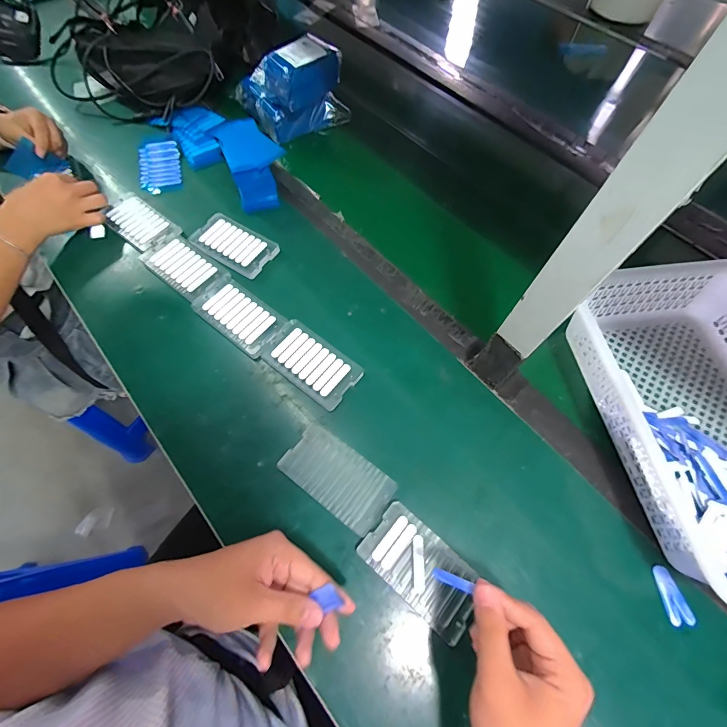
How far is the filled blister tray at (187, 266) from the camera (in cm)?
52.4
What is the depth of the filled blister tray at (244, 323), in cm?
49.0
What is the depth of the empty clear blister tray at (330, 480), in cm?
40.6
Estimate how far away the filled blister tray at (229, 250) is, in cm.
53.8
